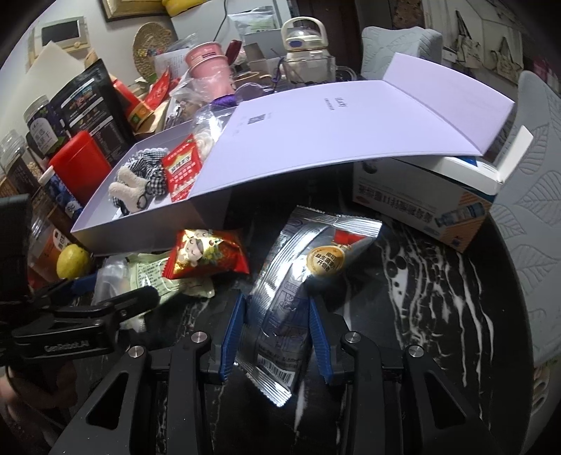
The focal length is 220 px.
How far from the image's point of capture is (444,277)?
0.425 feet

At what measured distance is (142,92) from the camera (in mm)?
487

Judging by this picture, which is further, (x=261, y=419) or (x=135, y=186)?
(x=135, y=186)

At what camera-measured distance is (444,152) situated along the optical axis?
10.3cm

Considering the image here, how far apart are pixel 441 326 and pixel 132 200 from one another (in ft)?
1.17

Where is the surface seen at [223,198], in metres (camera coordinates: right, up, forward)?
(-0.053, 0.040, 0.210)

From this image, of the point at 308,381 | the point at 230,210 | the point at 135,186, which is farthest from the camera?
the point at 135,186

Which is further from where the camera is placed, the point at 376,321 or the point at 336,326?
the point at 376,321

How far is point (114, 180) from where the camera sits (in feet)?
0.91

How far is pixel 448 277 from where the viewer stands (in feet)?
0.42

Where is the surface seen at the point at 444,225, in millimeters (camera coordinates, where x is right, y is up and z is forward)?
(134, 11, 134)

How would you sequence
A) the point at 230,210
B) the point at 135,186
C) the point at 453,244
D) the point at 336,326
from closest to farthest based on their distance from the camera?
the point at 336,326
the point at 453,244
the point at 230,210
the point at 135,186

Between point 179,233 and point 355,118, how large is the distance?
0.18 m

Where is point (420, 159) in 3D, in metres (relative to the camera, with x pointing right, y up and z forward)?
(0.097, 0.053, 0.114)

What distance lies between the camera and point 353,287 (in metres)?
0.15

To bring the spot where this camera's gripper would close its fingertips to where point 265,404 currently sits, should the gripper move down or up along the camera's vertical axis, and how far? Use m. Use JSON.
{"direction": "down", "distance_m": 0.070}

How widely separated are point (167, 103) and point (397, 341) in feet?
1.70

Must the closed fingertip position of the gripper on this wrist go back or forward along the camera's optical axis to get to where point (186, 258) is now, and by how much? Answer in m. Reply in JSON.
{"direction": "forward", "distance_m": 0.021}

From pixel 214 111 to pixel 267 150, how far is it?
197 millimetres

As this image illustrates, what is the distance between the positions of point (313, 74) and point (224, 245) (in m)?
0.29

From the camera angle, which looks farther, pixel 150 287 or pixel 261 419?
pixel 150 287

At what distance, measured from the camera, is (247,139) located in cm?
17.7

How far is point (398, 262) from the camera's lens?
5.83 inches

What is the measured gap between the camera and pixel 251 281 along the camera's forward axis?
0.549 ft

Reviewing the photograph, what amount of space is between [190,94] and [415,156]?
353mm

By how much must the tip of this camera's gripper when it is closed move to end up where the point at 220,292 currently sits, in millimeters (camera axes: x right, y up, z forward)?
(-46, -7, 37)

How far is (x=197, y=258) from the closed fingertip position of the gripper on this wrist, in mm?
66
